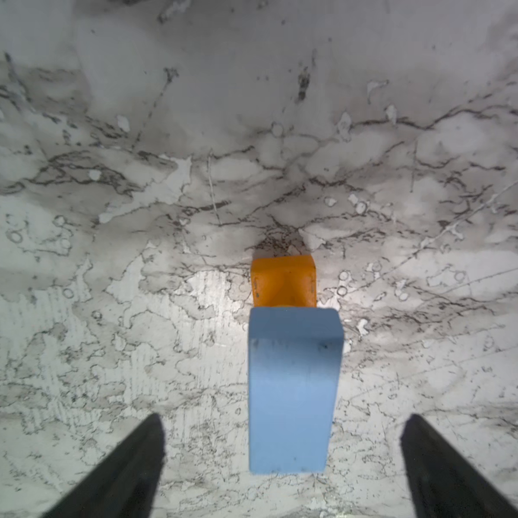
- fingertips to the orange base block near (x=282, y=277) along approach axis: 5.0 cm
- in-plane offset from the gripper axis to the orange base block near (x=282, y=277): right by 0.2 cm, up by 2.6 cm
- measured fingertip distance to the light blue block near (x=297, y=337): 3.3 cm
